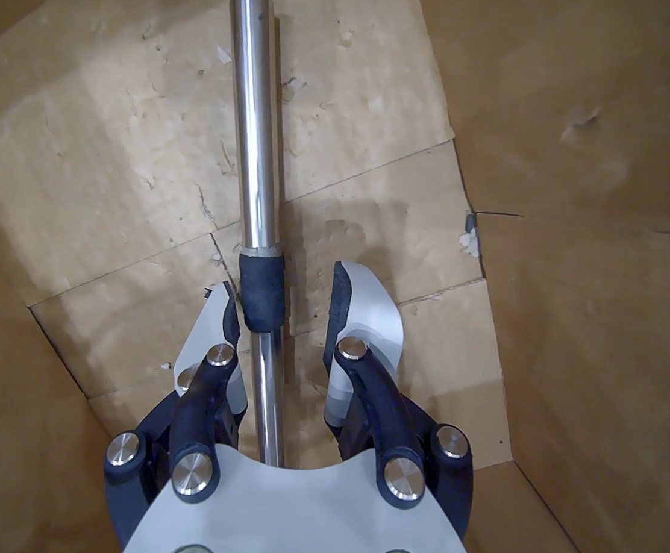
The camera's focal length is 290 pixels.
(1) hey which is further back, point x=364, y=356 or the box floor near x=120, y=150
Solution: box floor near x=120, y=150
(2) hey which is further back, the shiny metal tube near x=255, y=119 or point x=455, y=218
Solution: point x=455, y=218
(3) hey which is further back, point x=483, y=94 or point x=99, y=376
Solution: point x=99, y=376
